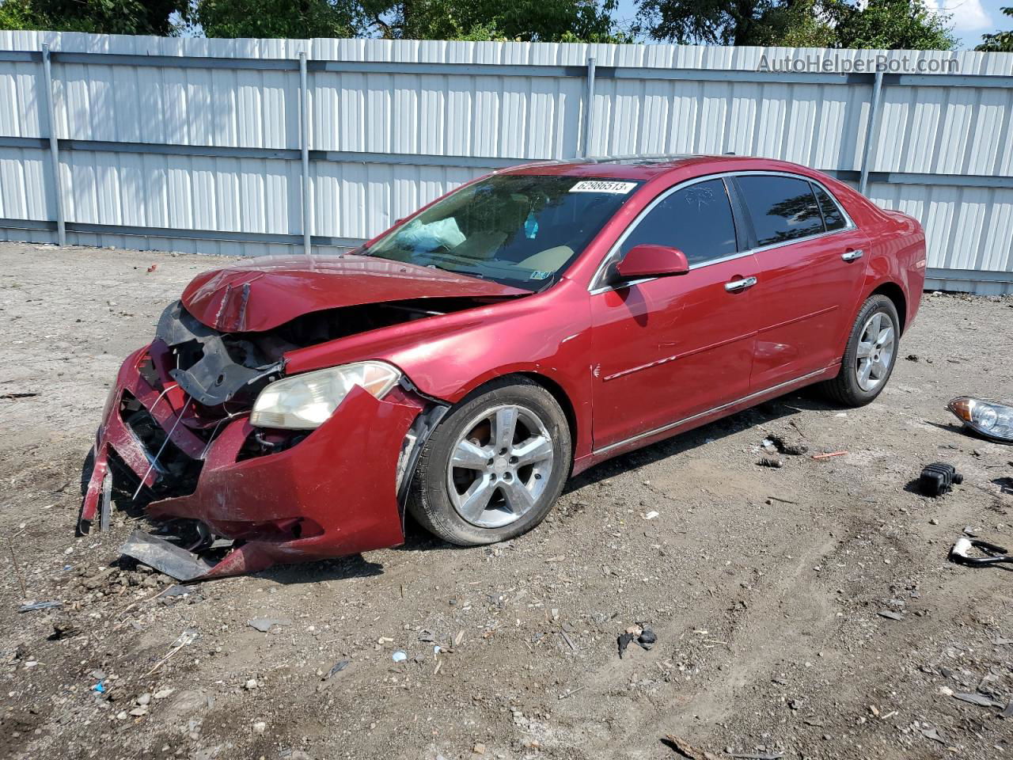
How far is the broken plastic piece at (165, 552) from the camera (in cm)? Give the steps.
Opposite edges: (126, 539), (205, 575)
True span: about 33.7 cm
Span in pixels = sqrt((205 - 126)^2 + (575 - 539)^2) = 87 px
Focal length: about 850 px
Depth = focal length * true span / span in pixels = 850 * 33.7 / 87 = 329.3 cm
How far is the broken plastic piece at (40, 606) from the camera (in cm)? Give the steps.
Opposite edges: (17, 609), (62, 603)
True span: about 16.7 cm
Span in pixels = sqrt((62 - 17)^2 + (609 - 603)^2) = 45 px
Depth = focal length * true span / span in pixels = 850 * 16.7 / 45 = 315.4 cm
